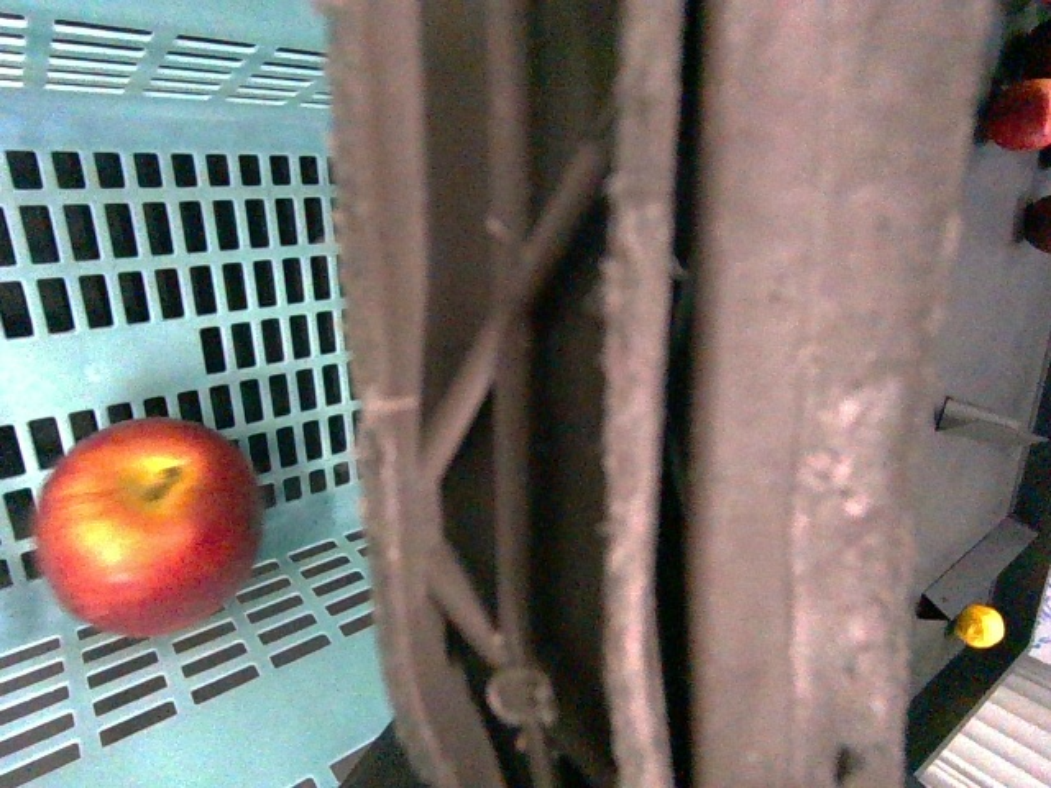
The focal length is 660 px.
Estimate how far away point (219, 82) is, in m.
0.242
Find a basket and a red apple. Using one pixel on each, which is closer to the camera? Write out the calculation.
Basket: at (179, 197), depth ≈ 26.7 cm
Red apple: at (150, 522), depth ≈ 23.4 cm
Comparison: 23.4 < 26.7
Closer: red apple
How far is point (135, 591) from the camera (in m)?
0.232
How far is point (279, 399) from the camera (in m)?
0.314
